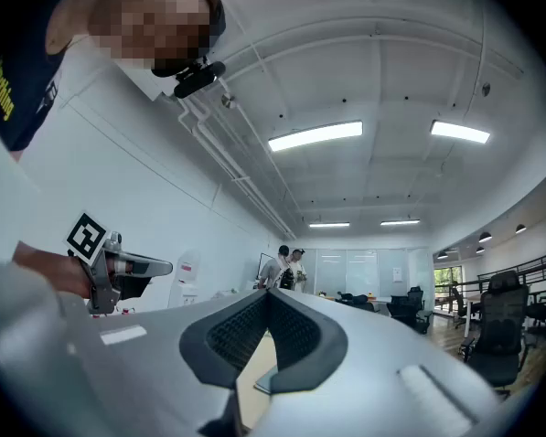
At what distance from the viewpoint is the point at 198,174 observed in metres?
2.066

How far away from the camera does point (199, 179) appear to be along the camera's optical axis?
2105mm

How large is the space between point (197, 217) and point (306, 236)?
413.5cm

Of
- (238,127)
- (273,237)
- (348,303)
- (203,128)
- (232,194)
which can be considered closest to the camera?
(203,128)

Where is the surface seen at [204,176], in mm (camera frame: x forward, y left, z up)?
(2191, 1185, 726)

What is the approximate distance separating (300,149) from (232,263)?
281.5 centimetres

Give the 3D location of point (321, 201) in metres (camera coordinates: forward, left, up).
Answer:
(4.421, -1.606, 0.564)

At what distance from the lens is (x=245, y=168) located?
305.3 centimetres

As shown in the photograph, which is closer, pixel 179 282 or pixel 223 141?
pixel 179 282

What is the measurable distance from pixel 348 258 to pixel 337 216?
1.542 m

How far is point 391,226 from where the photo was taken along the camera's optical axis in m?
4.072

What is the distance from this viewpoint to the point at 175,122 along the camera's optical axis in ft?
5.213

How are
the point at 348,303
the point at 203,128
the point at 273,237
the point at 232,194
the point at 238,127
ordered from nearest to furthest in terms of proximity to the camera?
the point at 203,128 → the point at 348,303 → the point at 238,127 → the point at 232,194 → the point at 273,237

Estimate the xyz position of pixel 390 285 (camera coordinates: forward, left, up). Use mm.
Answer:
(3385, -3821, -2151)

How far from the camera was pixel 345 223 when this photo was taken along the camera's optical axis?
366.9 cm

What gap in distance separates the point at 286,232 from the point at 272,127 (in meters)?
3.210

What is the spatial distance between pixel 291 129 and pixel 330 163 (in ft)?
4.109

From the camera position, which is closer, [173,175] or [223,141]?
[173,175]

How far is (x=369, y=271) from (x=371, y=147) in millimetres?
3762

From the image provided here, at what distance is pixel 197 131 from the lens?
5.057 feet

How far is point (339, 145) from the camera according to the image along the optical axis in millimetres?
2474

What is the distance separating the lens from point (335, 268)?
437.7 centimetres

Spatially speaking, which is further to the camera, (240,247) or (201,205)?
(240,247)
